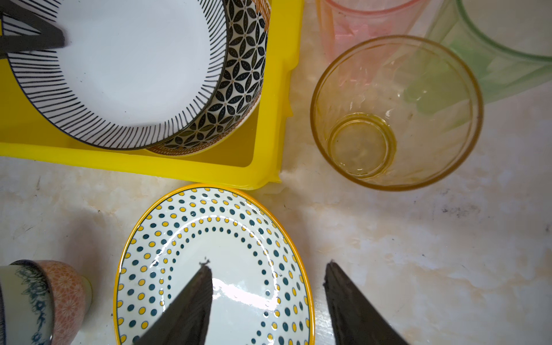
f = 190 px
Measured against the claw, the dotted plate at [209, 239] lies left.
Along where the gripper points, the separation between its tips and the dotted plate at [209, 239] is 10 cm.
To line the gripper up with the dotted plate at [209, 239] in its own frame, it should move 6 cm to the left and 8 cm down.
